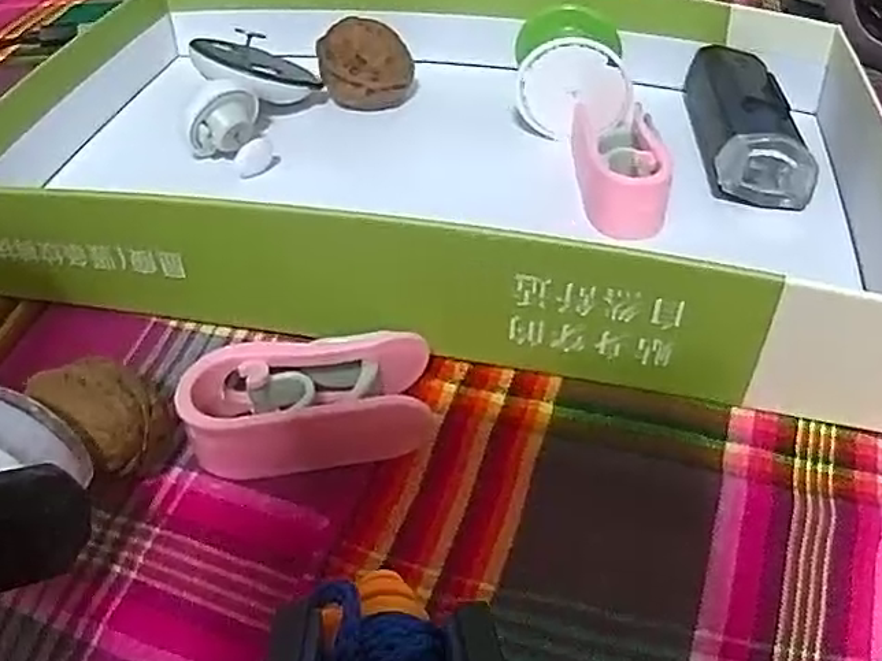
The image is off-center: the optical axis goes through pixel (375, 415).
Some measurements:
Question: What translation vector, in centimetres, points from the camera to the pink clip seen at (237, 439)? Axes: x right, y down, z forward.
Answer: -2.5, 0.5, 15.4

